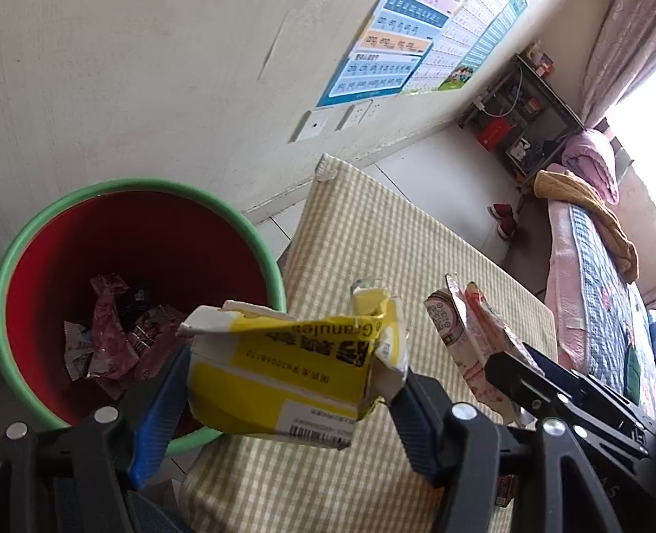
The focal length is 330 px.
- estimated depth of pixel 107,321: 33.3 cm
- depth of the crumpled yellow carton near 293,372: 9.4 cm
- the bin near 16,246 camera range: 17.7 cm
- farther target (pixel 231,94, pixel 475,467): pixel 231,94
